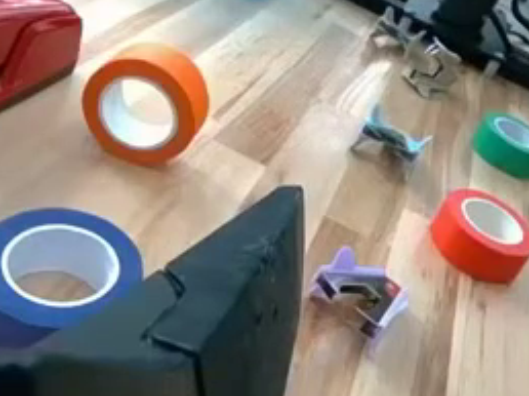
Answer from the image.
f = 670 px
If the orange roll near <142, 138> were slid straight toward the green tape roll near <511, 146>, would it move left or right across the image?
right
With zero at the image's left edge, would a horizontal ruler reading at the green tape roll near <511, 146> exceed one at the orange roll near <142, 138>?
yes
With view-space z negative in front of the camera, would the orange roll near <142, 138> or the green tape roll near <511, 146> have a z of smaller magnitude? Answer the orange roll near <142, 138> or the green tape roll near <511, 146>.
the orange roll
